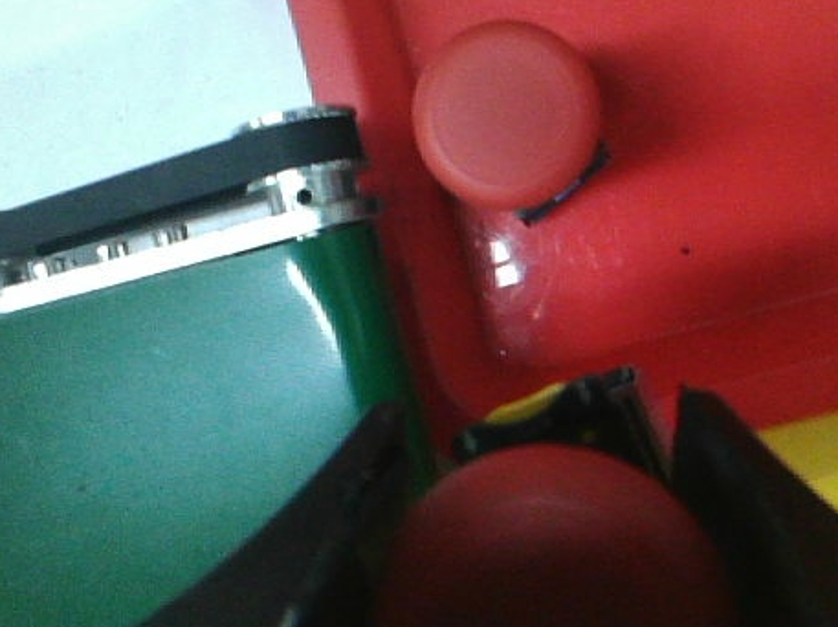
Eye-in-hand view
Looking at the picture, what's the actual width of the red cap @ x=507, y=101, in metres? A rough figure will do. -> 0.04 metres or so.
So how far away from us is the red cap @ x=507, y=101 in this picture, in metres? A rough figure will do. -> That's 0.18 metres.
